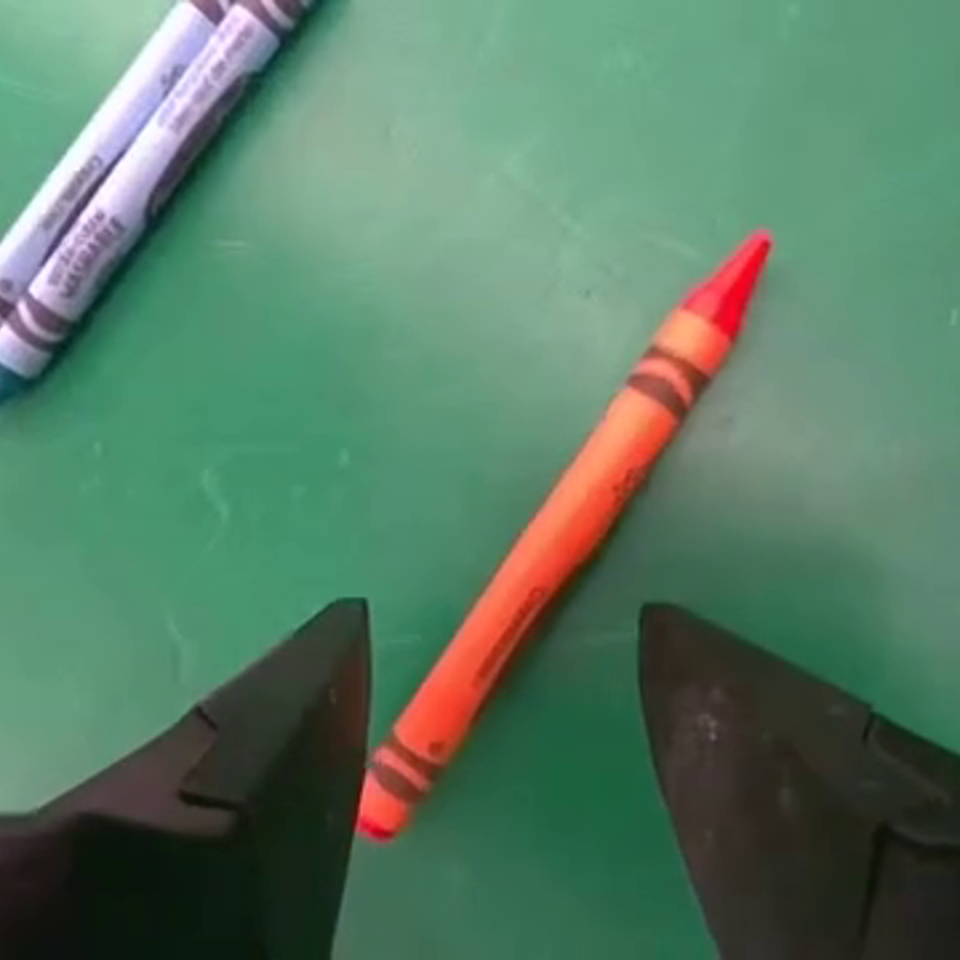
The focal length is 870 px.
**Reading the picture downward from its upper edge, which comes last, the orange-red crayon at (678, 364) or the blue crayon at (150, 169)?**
the orange-red crayon

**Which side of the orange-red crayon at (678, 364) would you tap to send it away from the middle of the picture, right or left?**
left

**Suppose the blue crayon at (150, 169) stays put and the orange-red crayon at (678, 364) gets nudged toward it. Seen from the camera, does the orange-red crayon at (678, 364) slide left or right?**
left

